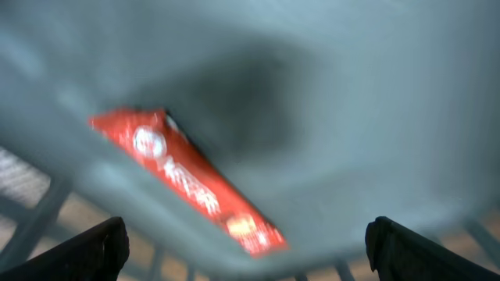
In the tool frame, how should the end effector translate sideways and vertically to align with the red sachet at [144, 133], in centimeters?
left by 4.7, then up by 2.5
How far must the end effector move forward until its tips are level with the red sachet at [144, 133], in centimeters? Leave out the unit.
3.4
